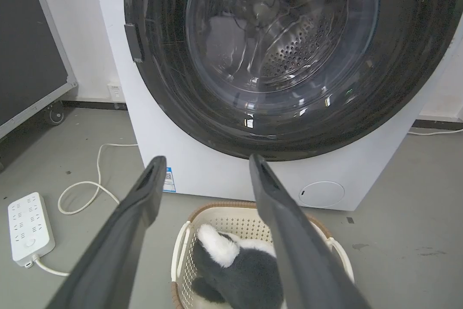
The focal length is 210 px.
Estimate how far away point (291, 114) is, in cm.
41.3
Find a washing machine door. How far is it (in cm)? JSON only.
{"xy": [283, 64], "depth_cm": 40.8}
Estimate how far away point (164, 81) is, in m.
0.393
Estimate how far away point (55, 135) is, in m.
0.991
